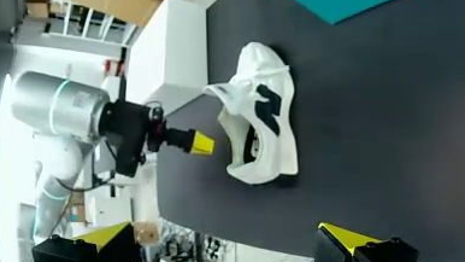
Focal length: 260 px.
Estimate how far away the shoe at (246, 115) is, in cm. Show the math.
Actual size ≈ 13.6 cm
Endpoints: (221, 123), (290, 103)
Apparent size = √((290 − 221)² + (123 − 103)²) = 72 px
Distance from the camera = focal length × actual size ÷ apparent size = 260 × 13.6 ÷ 72 = 49.1 cm
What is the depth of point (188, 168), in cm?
78.6
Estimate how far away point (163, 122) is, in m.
0.399
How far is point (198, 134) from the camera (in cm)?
41.4
